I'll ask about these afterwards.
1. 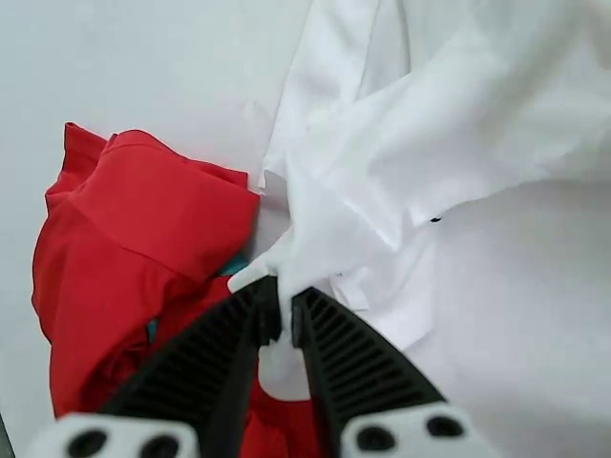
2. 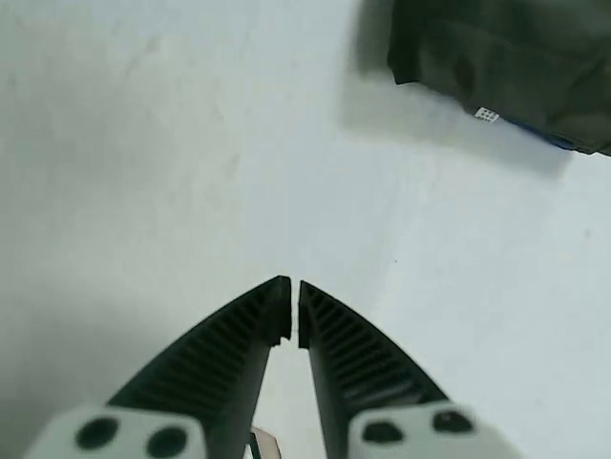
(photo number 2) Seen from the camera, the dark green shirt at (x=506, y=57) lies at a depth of 245mm.
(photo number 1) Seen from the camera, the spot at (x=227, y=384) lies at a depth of 90mm.
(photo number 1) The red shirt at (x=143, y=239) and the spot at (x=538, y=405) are 195mm apart.
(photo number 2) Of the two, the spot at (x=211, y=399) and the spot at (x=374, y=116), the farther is the spot at (x=374, y=116).
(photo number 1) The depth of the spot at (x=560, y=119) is 162mm.
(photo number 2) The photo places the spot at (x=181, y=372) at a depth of 92mm.
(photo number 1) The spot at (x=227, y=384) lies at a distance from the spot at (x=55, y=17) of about 359mm.
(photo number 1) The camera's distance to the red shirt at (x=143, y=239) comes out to 216mm.
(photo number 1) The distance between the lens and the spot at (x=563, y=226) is 174mm.
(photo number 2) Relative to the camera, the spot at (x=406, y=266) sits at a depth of 278mm.
